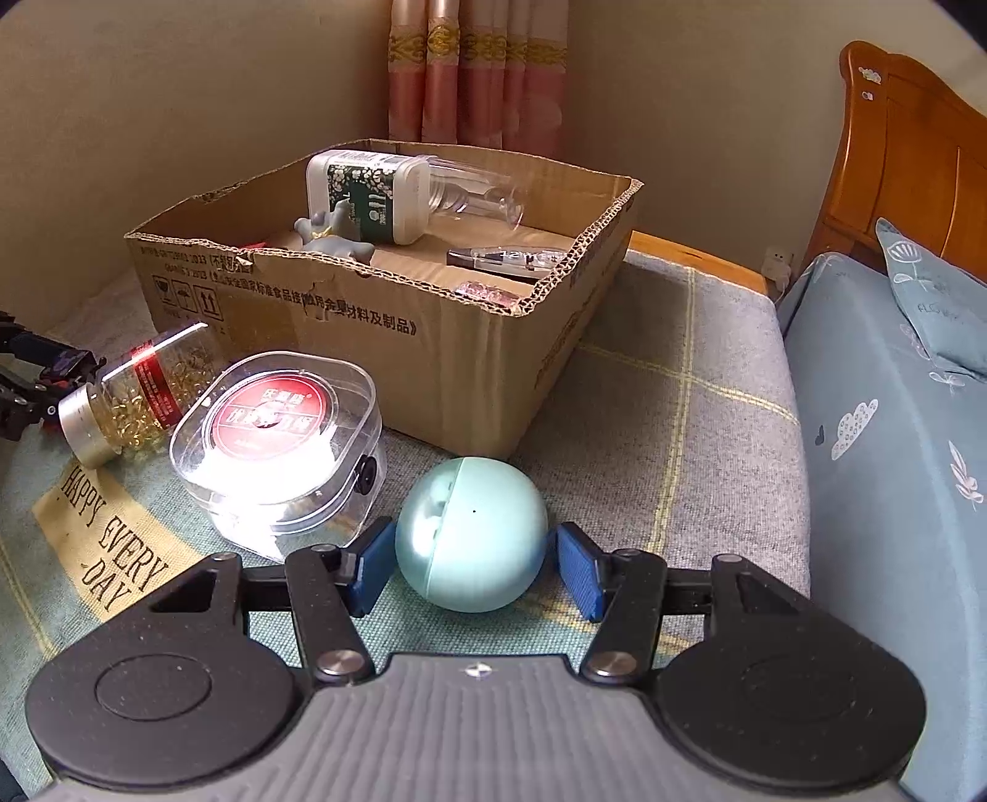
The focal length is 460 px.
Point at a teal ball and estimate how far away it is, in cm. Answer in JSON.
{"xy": [472, 533], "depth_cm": 12.4}
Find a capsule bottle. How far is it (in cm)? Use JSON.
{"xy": [133, 395], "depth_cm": 17.0}
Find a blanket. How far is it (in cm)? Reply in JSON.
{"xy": [678, 432], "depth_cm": 21.0}
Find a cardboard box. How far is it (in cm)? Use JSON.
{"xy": [395, 345], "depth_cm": 16.1}
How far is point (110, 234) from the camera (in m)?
0.32
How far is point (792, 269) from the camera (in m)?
1.05
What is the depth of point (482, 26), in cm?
52.0
